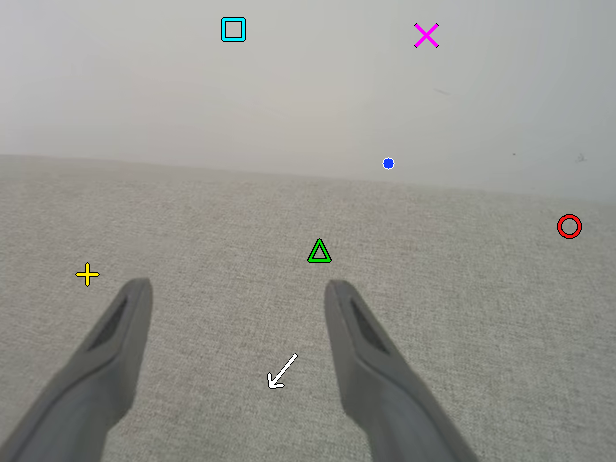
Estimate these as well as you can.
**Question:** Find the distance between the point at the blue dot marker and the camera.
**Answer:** The camera is 541 millimeters from the point at the blue dot marker.

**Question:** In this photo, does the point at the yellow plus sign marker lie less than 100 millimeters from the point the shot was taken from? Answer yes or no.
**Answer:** no

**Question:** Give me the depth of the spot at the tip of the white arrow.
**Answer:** Roughly 184 millimeters from the viewpoint.

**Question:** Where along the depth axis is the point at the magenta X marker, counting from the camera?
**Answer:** Maybe 460 millimeters.

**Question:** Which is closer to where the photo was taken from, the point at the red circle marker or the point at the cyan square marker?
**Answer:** The point at the red circle marker, by the look of it.

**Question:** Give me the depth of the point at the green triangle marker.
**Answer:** I'd say 261 millimeters.

